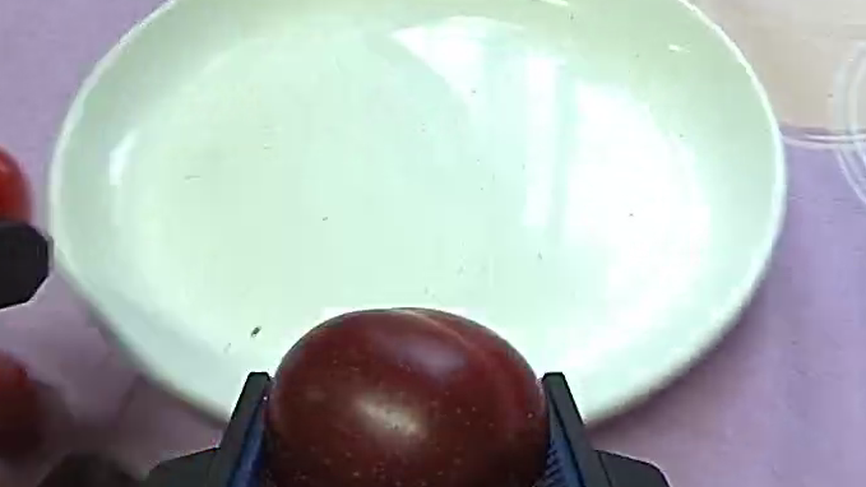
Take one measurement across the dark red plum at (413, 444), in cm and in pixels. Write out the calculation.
Real span ≈ 3.6 cm
Endpoints: (269, 444), (547, 444)
Span in pixels = 547 − 269 = 278 px
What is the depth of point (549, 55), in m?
0.32
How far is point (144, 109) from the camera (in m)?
0.30
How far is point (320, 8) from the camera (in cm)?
34.7
